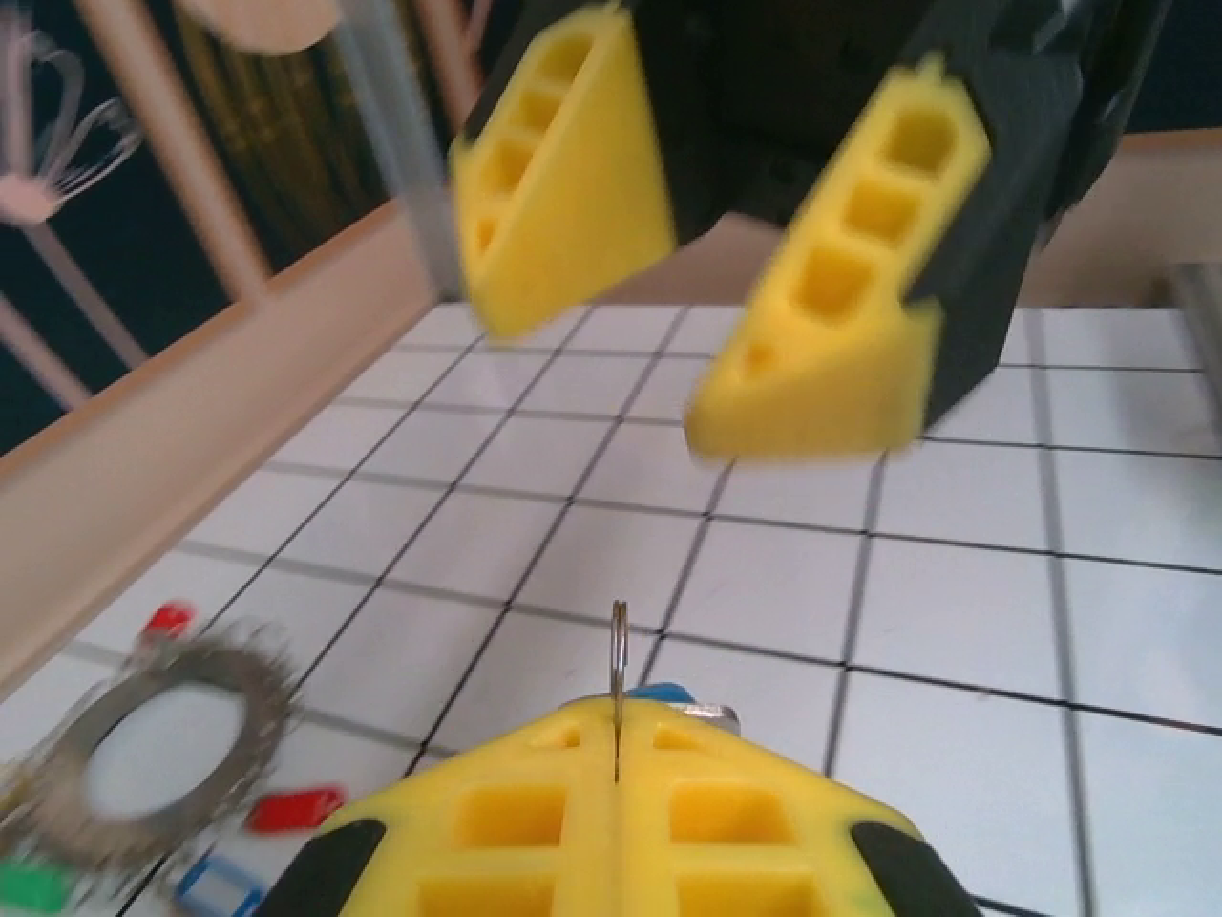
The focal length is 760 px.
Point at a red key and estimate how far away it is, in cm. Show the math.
Pixel: (298, 810)
Opposite edges: (246, 817), (344, 803)
Span in the image = sqrt((344 - 246)^2 + (817 - 803)^2) = 99 px
Actual span ≈ 5.2 cm
Distance = focal length * actual span / span in the image = 760 * 5.2 / 99 = 39.9 cm
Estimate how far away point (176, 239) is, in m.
0.608
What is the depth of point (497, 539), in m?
0.516
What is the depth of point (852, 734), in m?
0.356
